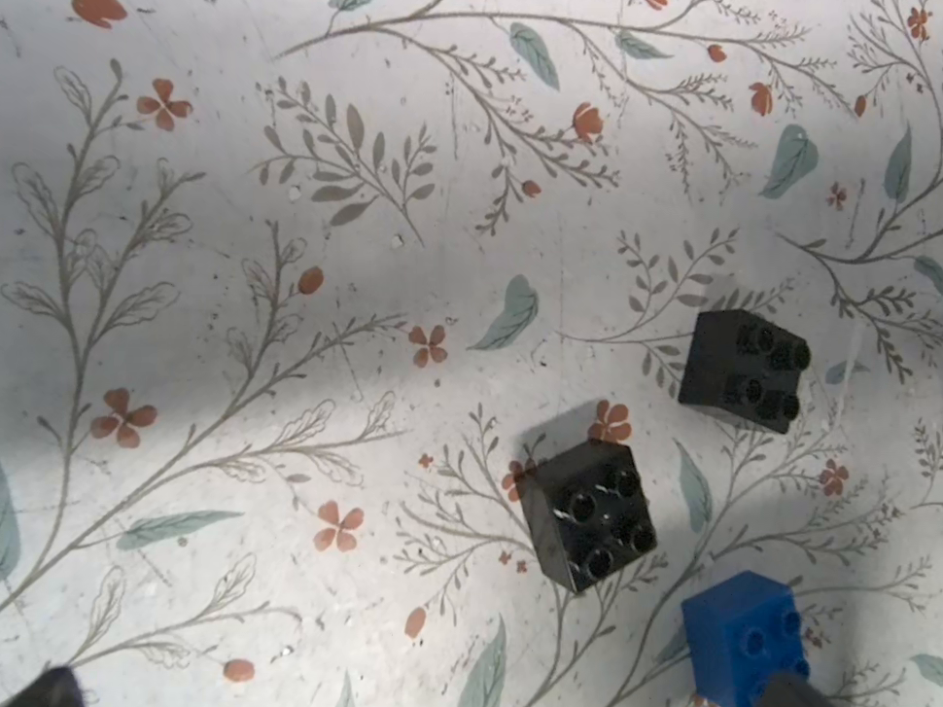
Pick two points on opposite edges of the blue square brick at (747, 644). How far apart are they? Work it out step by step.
Physical size: about 3.6 cm
Opposite edges: (689, 656), (801, 634)
Size in pixels = sqrt((801 - 689)^2 + (656 - 634)^2) = 114 px
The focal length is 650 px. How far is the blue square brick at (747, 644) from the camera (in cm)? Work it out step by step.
Distance = focal length * physical size / size in pixels = 650 * 3.6 / 114 = 20.5 cm
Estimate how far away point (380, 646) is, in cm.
18.6
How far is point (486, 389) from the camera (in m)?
0.20
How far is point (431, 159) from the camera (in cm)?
19.5
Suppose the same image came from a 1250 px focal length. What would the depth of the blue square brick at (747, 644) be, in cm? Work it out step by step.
Distance = focal length * physical size / size in pixels = 1250 * 3.6 / 114 = 39.5 cm
